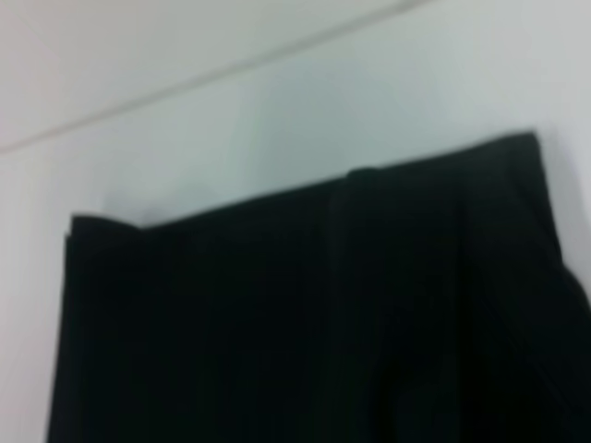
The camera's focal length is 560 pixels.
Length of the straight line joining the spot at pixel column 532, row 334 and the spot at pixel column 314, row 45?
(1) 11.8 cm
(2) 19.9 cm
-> 2
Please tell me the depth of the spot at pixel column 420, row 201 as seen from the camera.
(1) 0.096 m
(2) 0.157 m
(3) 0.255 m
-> 3
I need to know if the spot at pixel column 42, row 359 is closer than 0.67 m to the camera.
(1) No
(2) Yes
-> 2
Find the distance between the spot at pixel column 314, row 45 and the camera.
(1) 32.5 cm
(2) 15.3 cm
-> 1
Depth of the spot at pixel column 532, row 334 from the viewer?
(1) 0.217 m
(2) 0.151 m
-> 1
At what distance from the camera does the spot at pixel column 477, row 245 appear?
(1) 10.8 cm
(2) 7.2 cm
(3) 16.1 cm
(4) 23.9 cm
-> 4
